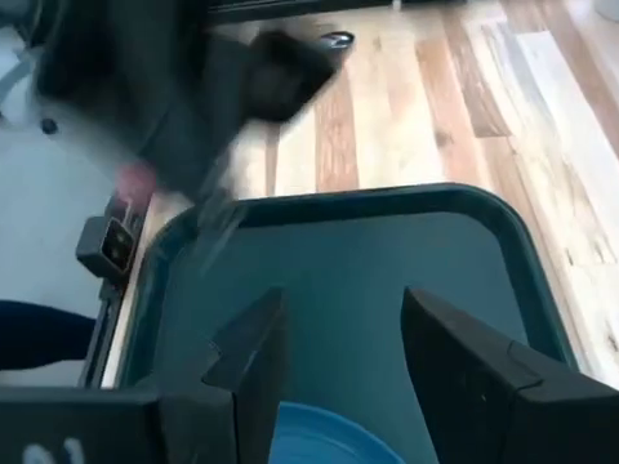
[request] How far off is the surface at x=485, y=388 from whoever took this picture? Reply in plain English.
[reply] The camera is 6.5 cm from the surface at x=485, y=388.
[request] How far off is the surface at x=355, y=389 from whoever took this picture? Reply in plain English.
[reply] Looks like 33.1 cm.
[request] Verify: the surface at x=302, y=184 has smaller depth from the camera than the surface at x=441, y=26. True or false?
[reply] True
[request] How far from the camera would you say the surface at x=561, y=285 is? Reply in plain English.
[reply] 36.4 cm from the camera.
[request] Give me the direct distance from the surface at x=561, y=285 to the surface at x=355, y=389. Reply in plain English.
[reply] Close to 20.1 cm.
